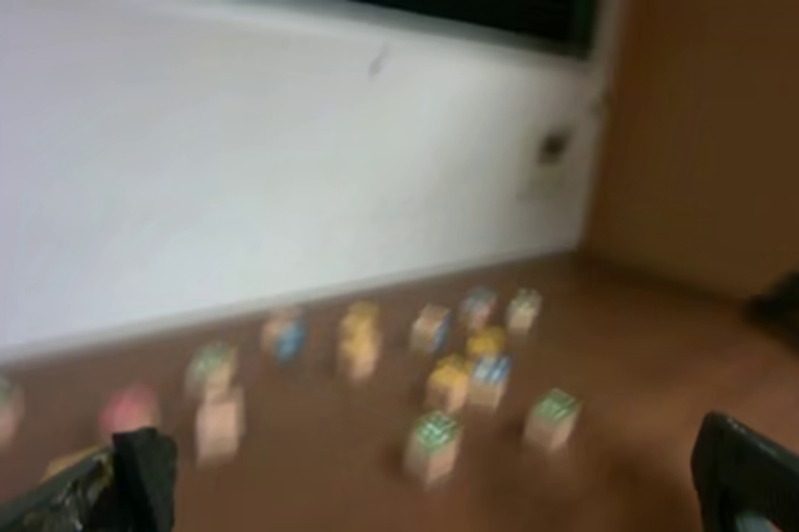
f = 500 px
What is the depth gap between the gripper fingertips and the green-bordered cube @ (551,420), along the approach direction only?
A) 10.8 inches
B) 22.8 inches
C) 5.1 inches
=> A
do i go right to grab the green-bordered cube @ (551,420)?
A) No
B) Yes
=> B
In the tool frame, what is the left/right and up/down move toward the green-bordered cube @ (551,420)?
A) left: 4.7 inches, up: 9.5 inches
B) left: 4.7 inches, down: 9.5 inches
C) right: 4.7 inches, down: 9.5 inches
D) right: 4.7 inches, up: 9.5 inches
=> C
